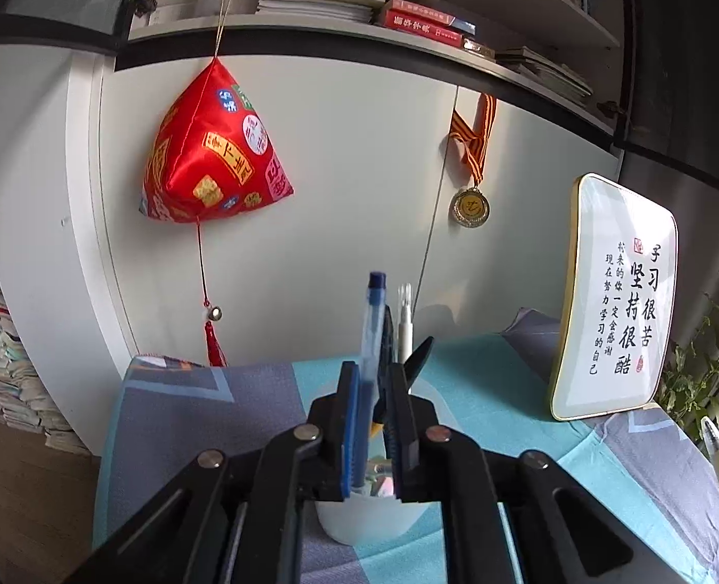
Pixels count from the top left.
<question>Is it the spot at x=578, y=266 or the spot at x=357, y=44 that's farther from the camera?</question>
<answer>the spot at x=357, y=44</answer>
<question>Is it the spot at x=640, y=213 or the spot at x=395, y=87 that's farther from the camera?</question>
<answer>the spot at x=395, y=87</answer>
<question>Is it the spot at x=315, y=39 or the spot at x=425, y=479 that's farther from the camera?</question>
<answer>the spot at x=315, y=39</answer>
<question>More than 30 centimeters between the camera and the spot at x=465, y=43? Return a boolean.</question>
<answer>true</answer>
<question>In three-dimensional space, how far apart are the spot at x=357, y=44 and the spot at x=315, y=39?</question>
<answer>About 6.0 centimeters apart.</answer>
